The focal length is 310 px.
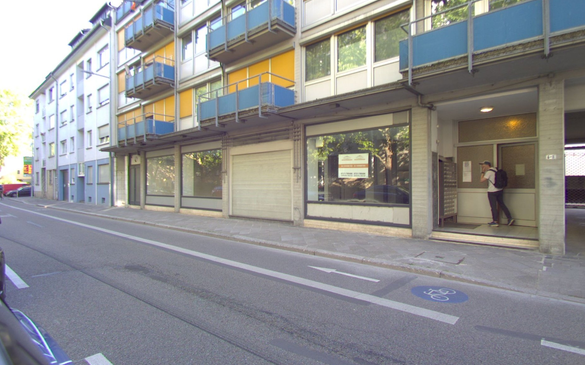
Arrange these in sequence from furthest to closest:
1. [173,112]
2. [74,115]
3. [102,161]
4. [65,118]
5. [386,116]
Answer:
[65,118] → [74,115] → [102,161] → [173,112] → [386,116]

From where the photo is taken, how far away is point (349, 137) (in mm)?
10427

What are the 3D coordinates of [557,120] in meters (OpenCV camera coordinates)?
(5.19, -1.19, 6.19)

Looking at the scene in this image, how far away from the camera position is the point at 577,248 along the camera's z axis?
6510 mm

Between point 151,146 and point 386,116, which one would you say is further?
point 151,146

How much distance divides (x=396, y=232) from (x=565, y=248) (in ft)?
11.1

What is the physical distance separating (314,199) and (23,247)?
8230mm

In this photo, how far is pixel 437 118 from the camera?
8.26m

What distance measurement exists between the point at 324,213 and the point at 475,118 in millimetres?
5271

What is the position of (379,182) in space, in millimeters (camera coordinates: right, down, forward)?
(4108, 6, 14788)

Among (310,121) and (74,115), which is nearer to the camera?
(310,121)

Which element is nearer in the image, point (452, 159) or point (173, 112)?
point (452, 159)

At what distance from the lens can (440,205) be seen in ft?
27.1

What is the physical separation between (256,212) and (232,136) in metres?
3.29

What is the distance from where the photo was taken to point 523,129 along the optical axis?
28.1ft

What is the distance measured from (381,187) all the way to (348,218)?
618 cm

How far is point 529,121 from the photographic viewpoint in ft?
27.9

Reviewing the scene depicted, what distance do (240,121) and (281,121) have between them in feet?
4.83

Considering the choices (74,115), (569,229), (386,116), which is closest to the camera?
(569,229)

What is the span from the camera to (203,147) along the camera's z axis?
47.0 feet

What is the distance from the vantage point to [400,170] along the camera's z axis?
16.7 m

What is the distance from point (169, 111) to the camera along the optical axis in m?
16.3

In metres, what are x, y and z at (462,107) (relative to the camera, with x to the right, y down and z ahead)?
(4.44, -1.91, 8.21)
